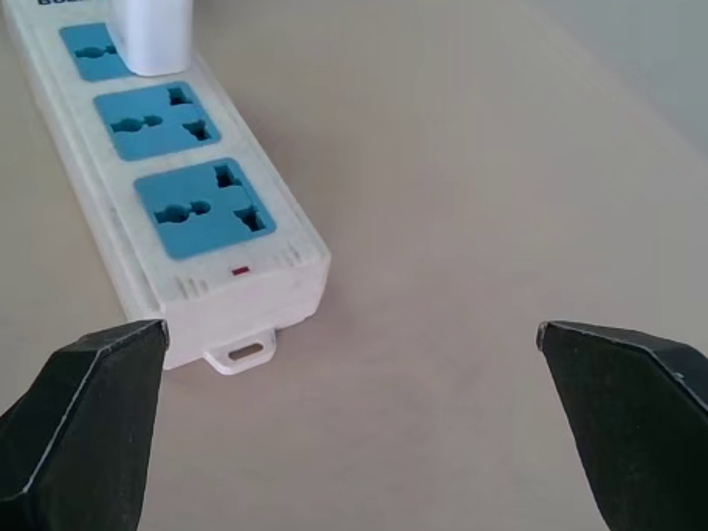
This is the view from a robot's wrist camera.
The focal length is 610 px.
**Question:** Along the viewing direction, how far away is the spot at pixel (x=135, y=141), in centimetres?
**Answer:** 19.1

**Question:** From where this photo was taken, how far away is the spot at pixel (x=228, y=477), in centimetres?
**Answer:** 17.1

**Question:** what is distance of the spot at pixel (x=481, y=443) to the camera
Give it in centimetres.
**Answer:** 19.9

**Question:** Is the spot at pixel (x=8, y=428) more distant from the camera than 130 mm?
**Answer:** no

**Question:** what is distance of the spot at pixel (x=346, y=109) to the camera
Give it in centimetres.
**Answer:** 28.2

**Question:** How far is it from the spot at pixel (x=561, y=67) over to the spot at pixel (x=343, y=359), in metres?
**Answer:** 0.236

